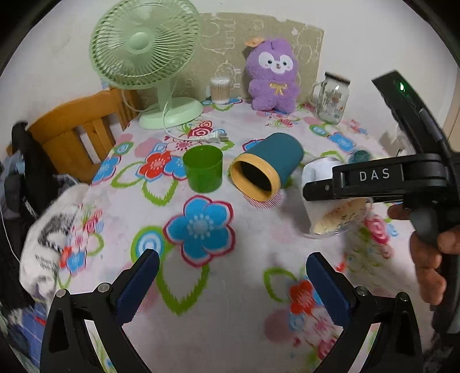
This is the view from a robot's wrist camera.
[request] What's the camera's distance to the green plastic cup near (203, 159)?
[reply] 23.8 cm
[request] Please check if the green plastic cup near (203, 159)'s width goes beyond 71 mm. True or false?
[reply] False
